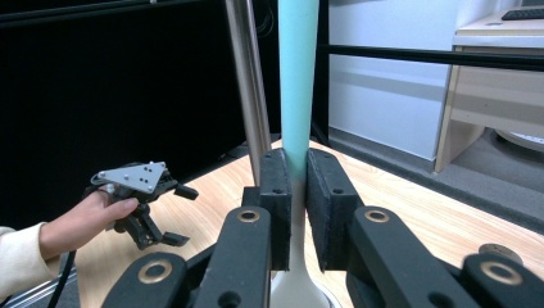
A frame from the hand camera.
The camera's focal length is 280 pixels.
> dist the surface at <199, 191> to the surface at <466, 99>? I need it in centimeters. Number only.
126.4
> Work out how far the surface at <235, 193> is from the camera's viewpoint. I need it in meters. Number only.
0.610
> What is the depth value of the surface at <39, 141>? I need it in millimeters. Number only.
971
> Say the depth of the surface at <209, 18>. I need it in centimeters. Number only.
121.5
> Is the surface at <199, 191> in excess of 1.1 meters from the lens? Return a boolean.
False
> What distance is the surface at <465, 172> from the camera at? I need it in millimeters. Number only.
1469
